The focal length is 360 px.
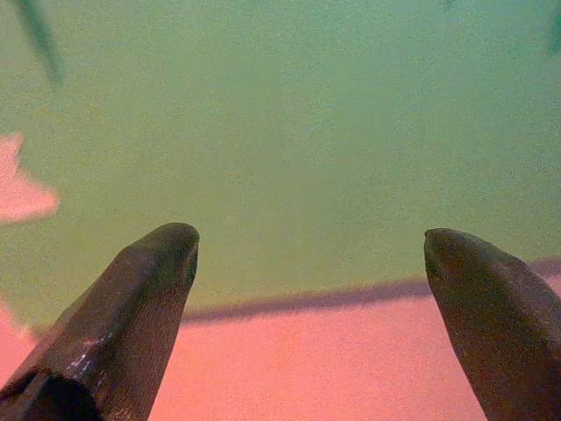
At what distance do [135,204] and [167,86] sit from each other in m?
0.075

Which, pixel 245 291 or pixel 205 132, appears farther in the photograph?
pixel 245 291

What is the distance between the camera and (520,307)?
6.5cm

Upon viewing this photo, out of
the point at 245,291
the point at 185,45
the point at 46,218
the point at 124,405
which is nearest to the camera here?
the point at 124,405

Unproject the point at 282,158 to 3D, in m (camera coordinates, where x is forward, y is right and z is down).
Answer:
(0.210, -0.001, -0.030)

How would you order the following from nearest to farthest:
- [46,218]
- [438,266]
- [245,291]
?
1. [438,266]
2. [46,218]
3. [245,291]

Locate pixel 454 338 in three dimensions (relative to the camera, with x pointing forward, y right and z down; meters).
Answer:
(0.088, 0.042, 0.032)

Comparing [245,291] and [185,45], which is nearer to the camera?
[185,45]

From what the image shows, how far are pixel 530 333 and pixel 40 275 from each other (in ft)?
0.881

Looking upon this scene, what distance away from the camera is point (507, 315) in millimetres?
68

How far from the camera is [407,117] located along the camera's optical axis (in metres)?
0.205

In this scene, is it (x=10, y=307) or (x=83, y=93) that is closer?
(x=83, y=93)

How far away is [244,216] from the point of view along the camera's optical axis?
229 mm

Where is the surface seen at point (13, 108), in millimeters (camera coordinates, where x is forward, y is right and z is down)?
(177, -134, -50)

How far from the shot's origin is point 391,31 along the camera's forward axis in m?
0.178

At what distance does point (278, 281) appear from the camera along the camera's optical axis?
0.874ft

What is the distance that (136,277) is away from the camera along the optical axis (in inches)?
2.65

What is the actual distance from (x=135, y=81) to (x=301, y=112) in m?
0.086

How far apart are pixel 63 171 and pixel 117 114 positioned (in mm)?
48

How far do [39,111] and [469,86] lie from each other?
0.750 feet

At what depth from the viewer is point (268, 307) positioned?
28.4 cm

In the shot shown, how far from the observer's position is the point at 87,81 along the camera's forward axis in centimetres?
17.4
